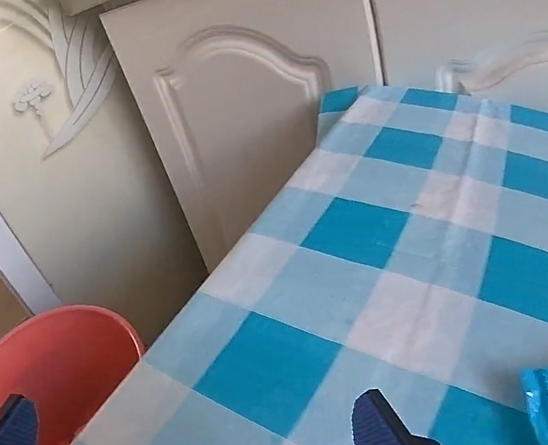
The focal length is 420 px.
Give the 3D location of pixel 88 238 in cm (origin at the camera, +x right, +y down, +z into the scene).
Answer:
(-33.2, 2.3, 71.2)

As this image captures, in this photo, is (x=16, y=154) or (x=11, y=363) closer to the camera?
(x=11, y=363)

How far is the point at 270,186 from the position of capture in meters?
0.636

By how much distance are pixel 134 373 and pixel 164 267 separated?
69.8 cm

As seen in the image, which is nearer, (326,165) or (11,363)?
(326,165)

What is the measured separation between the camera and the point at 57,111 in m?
0.621

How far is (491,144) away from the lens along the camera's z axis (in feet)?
1.067

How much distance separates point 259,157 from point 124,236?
34.3 centimetres

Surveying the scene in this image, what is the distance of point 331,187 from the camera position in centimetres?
31.2

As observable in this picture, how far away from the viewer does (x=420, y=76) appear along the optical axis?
1.376 feet

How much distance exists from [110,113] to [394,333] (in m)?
0.660

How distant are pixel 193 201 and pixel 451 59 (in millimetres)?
512

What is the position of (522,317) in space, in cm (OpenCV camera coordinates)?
(13.6, 4.4, 19.6)

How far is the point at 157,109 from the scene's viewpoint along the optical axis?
64.0 cm

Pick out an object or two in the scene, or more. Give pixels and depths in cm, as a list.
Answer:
- bin (52, 364): 40.3 cm
- blue checked tablecloth (369, 275): 23.9 cm

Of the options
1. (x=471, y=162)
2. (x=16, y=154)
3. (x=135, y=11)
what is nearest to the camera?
(x=471, y=162)

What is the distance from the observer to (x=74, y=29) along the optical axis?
0.599 m

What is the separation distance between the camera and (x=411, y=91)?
1.385ft
